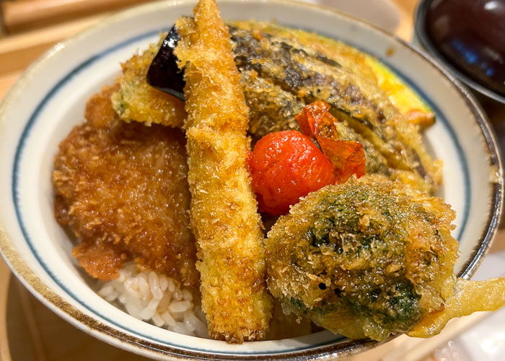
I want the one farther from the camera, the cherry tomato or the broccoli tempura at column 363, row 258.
The cherry tomato

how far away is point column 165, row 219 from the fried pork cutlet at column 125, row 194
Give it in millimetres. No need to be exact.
18 mm

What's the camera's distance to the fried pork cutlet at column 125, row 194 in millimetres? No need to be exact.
238 mm

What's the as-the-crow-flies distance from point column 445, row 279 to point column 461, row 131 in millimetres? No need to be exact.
83 mm

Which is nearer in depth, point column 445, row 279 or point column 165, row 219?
Point column 445, row 279

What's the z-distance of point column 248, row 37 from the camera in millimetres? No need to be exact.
235 mm

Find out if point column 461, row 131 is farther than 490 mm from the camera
Nope

